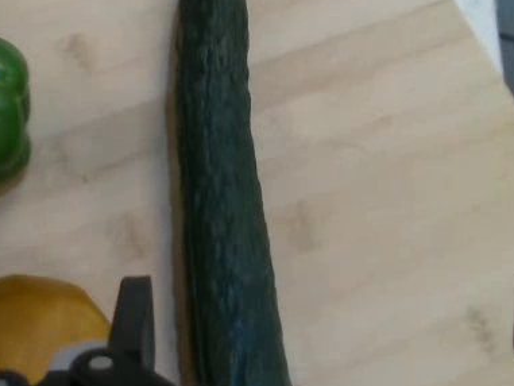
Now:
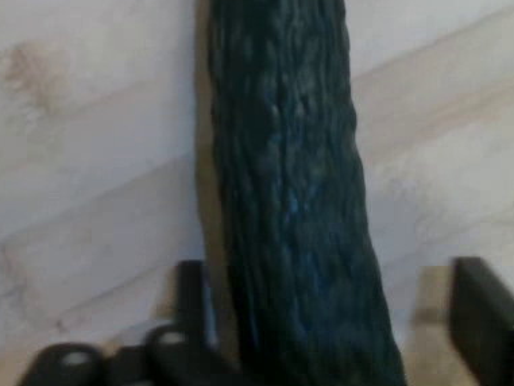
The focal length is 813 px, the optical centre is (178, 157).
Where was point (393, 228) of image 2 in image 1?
[270, 142]
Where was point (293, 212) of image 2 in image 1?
[210, 111]
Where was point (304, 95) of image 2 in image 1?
[221, 56]
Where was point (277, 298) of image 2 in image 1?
[199, 150]
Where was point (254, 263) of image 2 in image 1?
[189, 135]
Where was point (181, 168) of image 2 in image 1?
[157, 104]
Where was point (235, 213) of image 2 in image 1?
[182, 113]
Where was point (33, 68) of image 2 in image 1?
[80, 47]
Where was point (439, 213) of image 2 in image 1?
[296, 137]
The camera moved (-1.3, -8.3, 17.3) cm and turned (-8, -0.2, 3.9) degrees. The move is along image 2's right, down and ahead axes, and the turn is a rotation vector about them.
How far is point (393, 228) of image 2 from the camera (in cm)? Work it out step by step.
Same point in image 1: (270, 142)
Lens distortion: small
Without the rotation = (270, 142) rotated by (8, 0.2, -3.9) degrees = (269, 21)
Shift in y = 21 - 228 = -207 px
Pixels from centre = 21 - 157 = -136 px
Depth = (focal length * move down - pixels from centre * move ahead) / shift = (813 * (-8.3) - (-136) * 17.3) / (-207) = (-6747.9 - (-2352.8)) / (-207) = -4395.1 / (-207) = 21.2 cm
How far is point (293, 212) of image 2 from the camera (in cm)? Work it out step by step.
Same point in image 1: (210, 111)
Lens distortion: small
Without the rotation = (210, 111) rotated by (8, 0.2, -3.9) degrees = (206, -7)
Shift in y = -7 - 212 = -219 px
Pixels from centre = -7 - 157 = -164 px
Depth = (focal length * move down - pixels from centre * move ahead) / shift = (813 * (-8.3) - (-164) * 17.3) / (-219) = (-6747.9 - (-2837.2)) / (-219) = -3910.7 / (-219) = 17.9 cm
